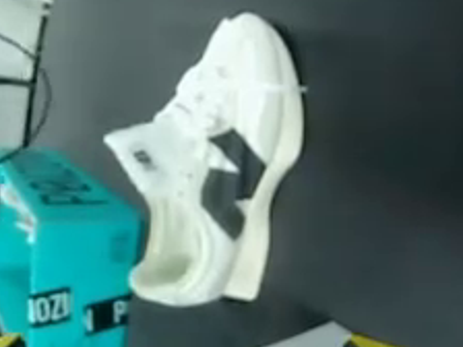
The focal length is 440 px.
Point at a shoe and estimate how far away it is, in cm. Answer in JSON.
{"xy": [211, 158], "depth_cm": 37.8}
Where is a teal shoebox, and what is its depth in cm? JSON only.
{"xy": [54, 261], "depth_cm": 54.9}
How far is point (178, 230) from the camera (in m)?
0.416
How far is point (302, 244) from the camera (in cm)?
39.1
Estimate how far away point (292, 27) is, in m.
0.402
